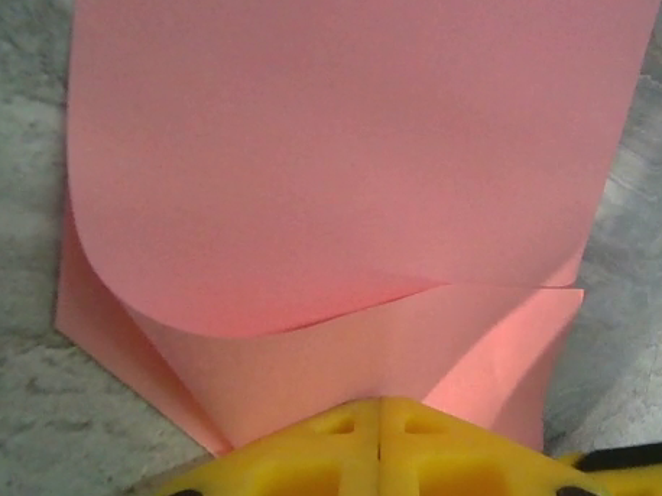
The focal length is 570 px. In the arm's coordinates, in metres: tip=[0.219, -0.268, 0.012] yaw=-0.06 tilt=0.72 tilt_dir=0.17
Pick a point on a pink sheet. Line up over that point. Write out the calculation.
Pink sheet: at (353, 81)
Where the gripper would land: (369, 426)
Offset right in the image ≈ -0.002 m
Offset up in the image ≈ 0.056 m
Image right, in the arm's axes = (cos(yaw), sin(yaw)) = (cos(-0.06), sin(-0.06)) = (0.998, -0.060)
Image up, in the arm's axes = (-sin(yaw), cos(yaw)) = (0.060, 0.998)
Move = offset right × image right + offset up × image up = -0.002 × (0.998, -0.060) + 0.056 × (0.060, 0.998) = (0.001, 0.056) m
Goal = tip + move = (0.219, -0.268) + (0.001, 0.056) = (0.220, -0.212) m
Length of the move = √(0.001² + 0.056²) = 0.056 m
Lined up to begin with (within 0.02 m)? 0.056 ≥ 0.02, so no
